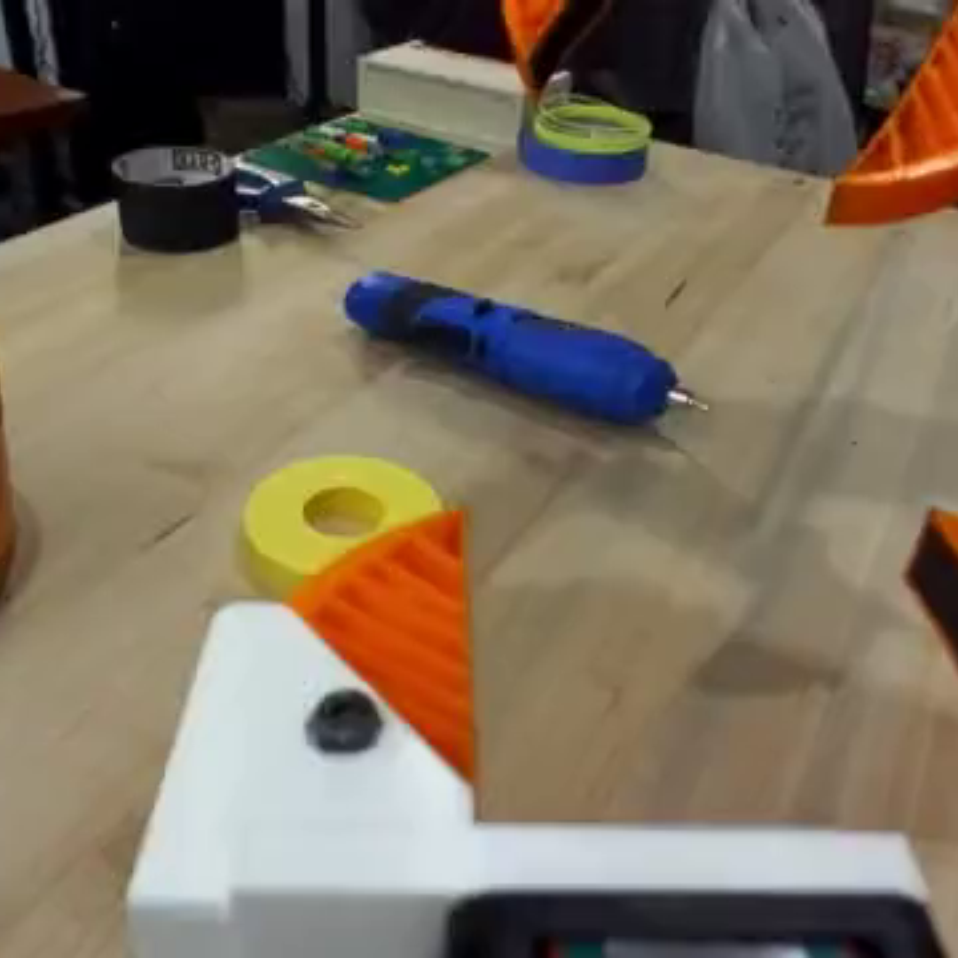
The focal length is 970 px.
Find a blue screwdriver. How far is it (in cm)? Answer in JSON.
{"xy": [584, 368], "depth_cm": 51.7}
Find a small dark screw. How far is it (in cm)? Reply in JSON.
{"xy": [347, 722], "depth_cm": 12.3}
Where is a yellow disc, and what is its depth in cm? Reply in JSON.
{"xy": [333, 501], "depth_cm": 44.9}
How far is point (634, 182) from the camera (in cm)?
86.8
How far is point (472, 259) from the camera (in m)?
0.71
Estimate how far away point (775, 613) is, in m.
0.42
